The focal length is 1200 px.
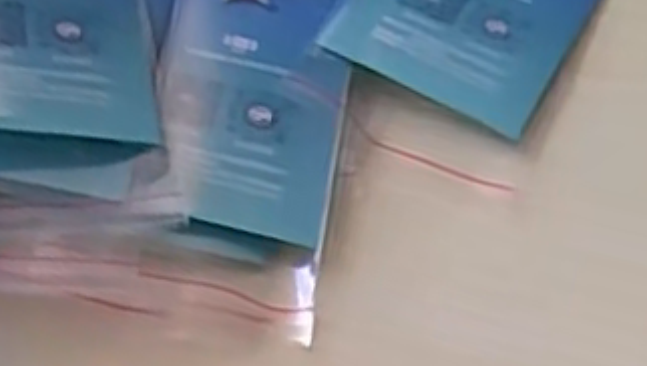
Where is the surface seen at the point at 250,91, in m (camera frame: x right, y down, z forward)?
(-0.026, -0.032, 0.419)

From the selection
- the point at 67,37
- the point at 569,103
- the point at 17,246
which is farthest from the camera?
the point at 569,103

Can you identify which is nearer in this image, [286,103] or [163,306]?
[163,306]

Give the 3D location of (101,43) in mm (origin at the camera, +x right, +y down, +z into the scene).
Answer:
(-77, -48, 410)

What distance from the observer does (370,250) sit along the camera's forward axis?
1.281ft

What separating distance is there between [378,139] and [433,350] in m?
0.085

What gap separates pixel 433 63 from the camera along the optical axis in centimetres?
44.1

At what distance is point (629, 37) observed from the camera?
475 millimetres

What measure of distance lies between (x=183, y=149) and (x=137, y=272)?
0.052 meters

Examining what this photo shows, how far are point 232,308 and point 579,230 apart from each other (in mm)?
122

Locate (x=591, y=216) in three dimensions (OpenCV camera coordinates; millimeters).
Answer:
(90, 11, 413)

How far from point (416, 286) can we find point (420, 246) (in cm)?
1.6

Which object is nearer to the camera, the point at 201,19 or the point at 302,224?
the point at 302,224

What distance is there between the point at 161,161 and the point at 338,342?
0.083 m

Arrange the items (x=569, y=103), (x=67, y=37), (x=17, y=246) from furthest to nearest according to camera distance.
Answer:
(x=569, y=103), (x=67, y=37), (x=17, y=246)

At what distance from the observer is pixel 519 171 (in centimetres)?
42.2

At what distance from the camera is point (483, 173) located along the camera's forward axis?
0.420 meters

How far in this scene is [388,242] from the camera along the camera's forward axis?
39.4 cm

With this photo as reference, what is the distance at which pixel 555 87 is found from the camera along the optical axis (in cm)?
45.3

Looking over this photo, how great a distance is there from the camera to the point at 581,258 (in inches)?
15.80

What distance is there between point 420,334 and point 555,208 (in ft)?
0.242

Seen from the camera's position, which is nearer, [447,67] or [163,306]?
[163,306]

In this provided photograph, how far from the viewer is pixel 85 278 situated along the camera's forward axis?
355 millimetres
